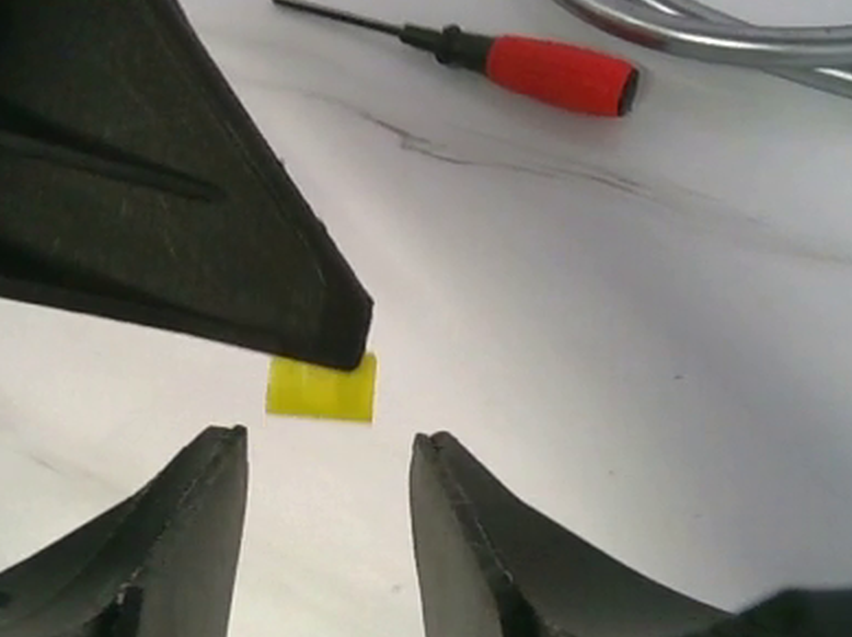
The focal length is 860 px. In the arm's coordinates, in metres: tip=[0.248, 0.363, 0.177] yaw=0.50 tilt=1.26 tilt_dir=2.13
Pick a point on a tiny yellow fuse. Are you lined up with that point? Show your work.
Tiny yellow fuse: at (301, 388)
Going straight down, the gripper lands at: (422, 568)
Gap right in the image ~ -0.001 m
Gap up in the image ~ 0.010 m
Image right, in the arm's axes = (cos(yaw), sin(yaw)) = (cos(0.50), sin(0.50)) = (0.878, 0.479)
Image up, in the arm's axes = (-sin(yaw), cos(yaw)) = (-0.479, 0.878)
Move = gap right * image right + gap up * image up = -0.001 * (0.878, 0.479) + 0.010 * (-0.479, 0.878) = (-0.006, 0.008) m
Target = tip + move = (0.248, 0.363) + (-0.006, 0.008) = (0.242, 0.371) m
Distance to move = sqrt((-0.006)**2 + 0.008**2) = 0.010 m
Lined up (within 0.02 m)? 0.010 < 0.02, so yes
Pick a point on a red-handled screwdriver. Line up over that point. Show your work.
Red-handled screwdriver: at (559, 75)
Going straight down, the gripper lands at: (422, 568)
Gap right in the image ~ 0.062 m
Gap up in the image ~ 0.176 m
Image right, in the arm's axes = (cos(yaw), sin(yaw)) = (cos(0.50), sin(0.50)) = (0.878, 0.479)
Image up, in the arm's axes = (-sin(yaw), cos(yaw)) = (-0.479, 0.878)
Move = gap right * image right + gap up * image up = 0.062 * (0.878, 0.479) + 0.176 * (-0.479, 0.878) = (-0.030, 0.184) m
Target = tip + move = (0.248, 0.363) + (-0.030, 0.184) = (0.218, 0.547) m
Distance to move = sqrt((-0.030)**2 + 0.184**2) = 0.186 m
Lined up already (within 0.02 m)? 0.186 >= 0.02, so no
